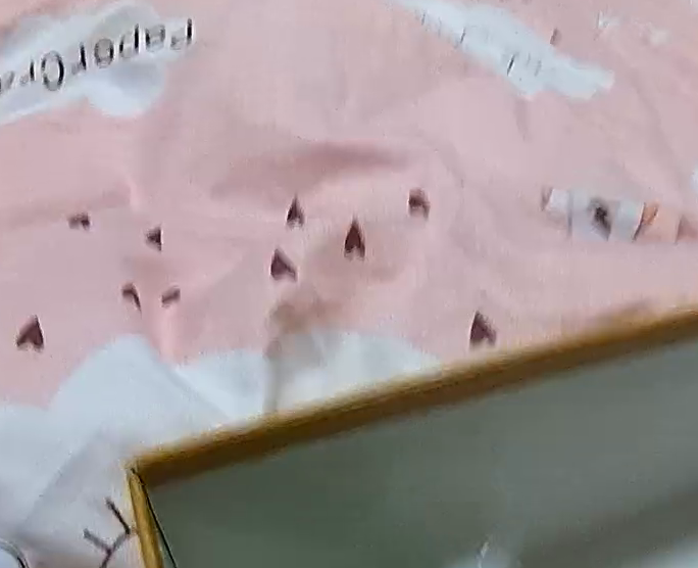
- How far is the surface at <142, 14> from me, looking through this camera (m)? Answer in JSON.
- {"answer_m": 0.482}
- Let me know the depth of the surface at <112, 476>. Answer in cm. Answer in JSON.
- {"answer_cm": 22.5}
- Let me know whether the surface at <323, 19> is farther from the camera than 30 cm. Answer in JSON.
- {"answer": true}
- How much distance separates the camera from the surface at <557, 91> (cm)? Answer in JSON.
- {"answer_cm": 59.7}
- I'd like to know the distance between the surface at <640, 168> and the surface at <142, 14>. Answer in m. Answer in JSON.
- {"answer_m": 0.365}
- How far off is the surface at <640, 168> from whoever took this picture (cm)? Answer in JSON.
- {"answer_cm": 53.1}
